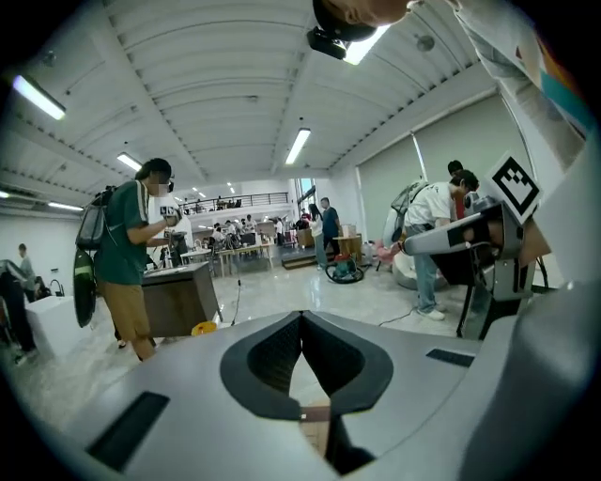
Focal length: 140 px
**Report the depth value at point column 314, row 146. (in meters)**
2.844 meters

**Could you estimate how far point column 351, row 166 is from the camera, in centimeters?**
329.5 centimeters

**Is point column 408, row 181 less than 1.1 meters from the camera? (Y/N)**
N

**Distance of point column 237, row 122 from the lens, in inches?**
70.2 inches

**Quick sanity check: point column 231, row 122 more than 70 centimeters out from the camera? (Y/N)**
Y

